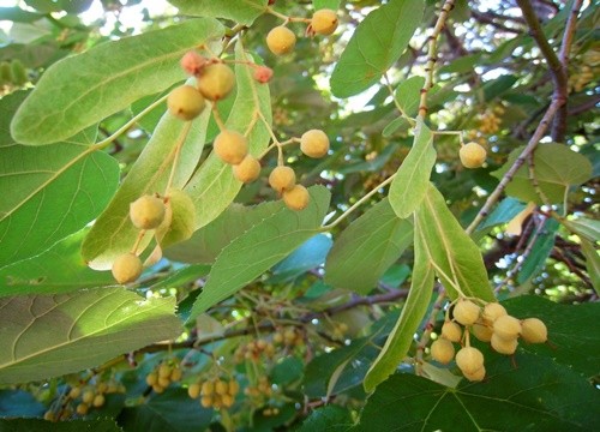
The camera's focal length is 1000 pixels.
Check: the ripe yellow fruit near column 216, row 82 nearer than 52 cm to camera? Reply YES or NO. YES
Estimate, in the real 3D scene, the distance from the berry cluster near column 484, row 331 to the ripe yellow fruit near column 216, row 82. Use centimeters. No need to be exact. 11 cm
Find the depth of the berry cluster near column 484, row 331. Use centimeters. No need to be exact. 28 cm
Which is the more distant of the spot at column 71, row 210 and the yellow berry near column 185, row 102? The spot at column 71, row 210
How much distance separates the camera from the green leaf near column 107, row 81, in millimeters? 243 mm
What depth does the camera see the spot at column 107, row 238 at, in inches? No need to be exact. 11 in
